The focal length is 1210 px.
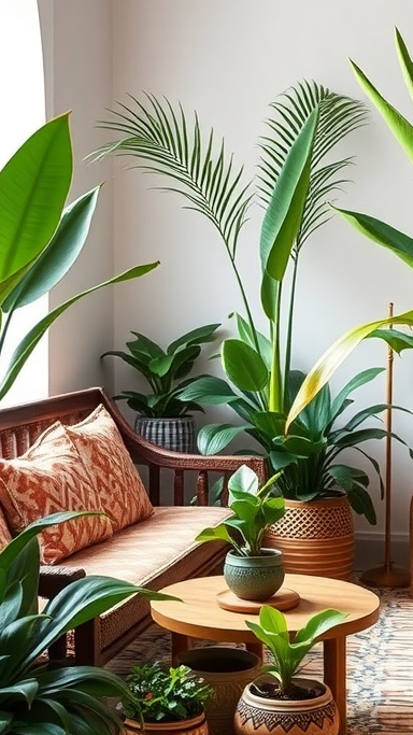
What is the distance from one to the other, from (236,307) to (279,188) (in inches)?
46.1

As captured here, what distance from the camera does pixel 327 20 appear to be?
5.20 meters

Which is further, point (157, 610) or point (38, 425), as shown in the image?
point (38, 425)

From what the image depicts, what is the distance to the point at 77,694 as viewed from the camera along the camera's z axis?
2.39 metres

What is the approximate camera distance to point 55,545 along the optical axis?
360cm

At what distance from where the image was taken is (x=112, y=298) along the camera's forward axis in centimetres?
547

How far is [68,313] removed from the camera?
4851 millimetres

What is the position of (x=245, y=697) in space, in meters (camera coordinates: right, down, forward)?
(0.10, 0.82, 3.01)

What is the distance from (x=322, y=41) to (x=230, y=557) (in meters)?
2.77

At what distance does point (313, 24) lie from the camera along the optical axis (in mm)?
5213

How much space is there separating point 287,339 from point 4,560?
2532 mm

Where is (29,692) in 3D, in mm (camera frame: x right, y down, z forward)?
(-315, 579, 2177)

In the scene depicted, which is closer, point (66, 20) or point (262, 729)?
point (262, 729)

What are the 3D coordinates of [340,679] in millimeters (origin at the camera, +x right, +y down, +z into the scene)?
(354, 825, 3200)

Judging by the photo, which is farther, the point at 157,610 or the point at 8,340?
the point at 8,340

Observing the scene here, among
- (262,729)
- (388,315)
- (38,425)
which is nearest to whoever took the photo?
(262,729)

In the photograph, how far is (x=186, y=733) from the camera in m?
2.87

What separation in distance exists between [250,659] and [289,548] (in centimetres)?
141

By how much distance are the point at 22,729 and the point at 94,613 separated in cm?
25

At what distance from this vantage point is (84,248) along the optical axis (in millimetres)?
4987

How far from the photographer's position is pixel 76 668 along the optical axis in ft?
8.01

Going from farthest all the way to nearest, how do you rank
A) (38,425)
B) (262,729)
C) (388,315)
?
(388,315) → (38,425) → (262,729)

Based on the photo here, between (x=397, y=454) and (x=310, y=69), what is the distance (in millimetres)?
1722
